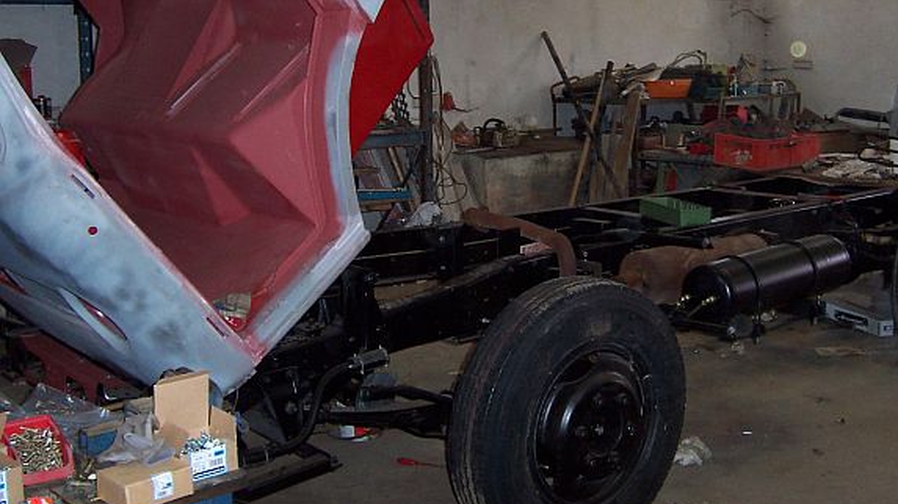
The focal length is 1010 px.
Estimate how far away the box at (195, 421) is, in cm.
195.0
